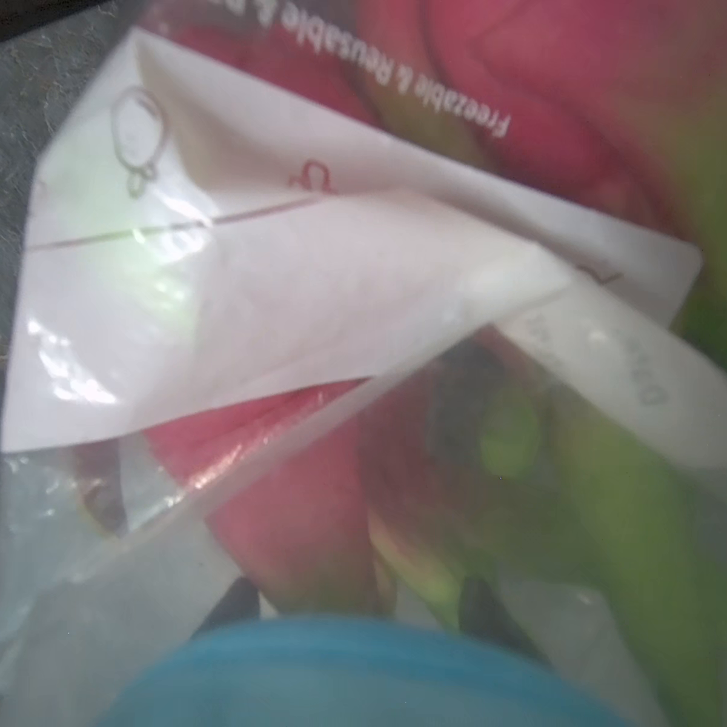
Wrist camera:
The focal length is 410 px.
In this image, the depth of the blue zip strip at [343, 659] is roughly 57 mm.
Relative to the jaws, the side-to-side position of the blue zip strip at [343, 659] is 3 mm to the left.
